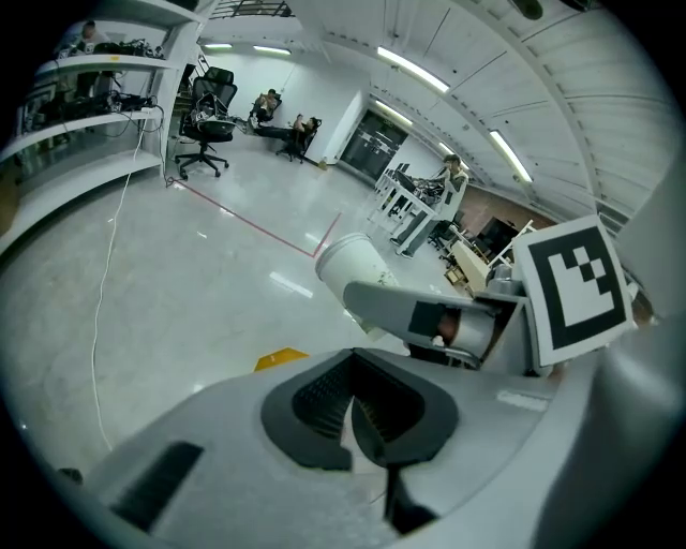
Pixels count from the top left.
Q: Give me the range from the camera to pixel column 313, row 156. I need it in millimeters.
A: 3882 millimeters
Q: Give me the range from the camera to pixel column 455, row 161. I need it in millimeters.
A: 1615 millimeters
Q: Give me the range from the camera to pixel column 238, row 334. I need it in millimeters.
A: 608 millimeters
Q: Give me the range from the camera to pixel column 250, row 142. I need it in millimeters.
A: 2370 millimeters
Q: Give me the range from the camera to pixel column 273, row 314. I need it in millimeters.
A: 764 millimeters
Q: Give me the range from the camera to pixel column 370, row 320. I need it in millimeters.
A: 117 millimeters
